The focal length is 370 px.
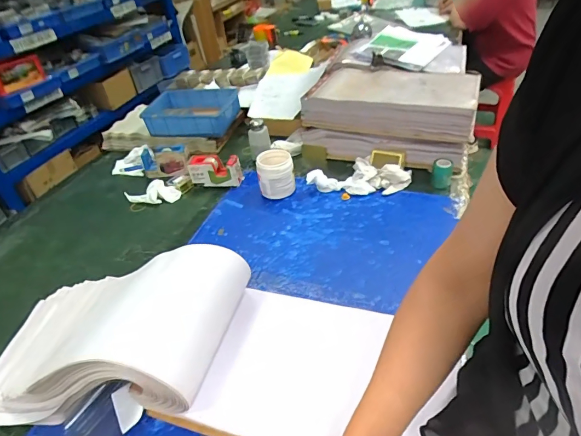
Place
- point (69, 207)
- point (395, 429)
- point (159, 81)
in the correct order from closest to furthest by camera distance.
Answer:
point (395, 429)
point (69, 207)
point (159, 81)

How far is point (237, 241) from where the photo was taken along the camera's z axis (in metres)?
0.891

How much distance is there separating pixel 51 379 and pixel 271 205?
61.4cm

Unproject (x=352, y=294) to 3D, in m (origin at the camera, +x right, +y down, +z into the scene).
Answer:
(0.125, 0.153, 0.748)

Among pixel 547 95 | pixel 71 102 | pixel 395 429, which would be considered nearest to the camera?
pixel 547 95

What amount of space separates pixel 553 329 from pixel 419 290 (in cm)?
19.6

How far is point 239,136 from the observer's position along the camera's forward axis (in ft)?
4.333

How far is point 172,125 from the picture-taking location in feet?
3.854

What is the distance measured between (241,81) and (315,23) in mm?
1058

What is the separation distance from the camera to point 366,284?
2.513 feet

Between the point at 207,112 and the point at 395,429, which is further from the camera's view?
the point at 207,112

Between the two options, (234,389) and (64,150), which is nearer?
(234,389)

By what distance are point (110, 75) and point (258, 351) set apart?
2.034 meters

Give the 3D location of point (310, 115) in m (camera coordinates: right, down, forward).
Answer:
(0.060, -0.299, 1.094)

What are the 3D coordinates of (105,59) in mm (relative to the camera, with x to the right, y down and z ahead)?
(-993, -851, 2002)

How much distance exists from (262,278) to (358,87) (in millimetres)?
686

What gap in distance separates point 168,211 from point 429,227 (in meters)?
0.672

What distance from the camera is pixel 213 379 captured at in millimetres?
595

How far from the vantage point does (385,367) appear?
400 mm

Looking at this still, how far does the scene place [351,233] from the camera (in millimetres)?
891

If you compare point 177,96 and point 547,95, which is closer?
point 547,95

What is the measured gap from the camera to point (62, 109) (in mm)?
1957

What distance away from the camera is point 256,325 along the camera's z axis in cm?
67.6
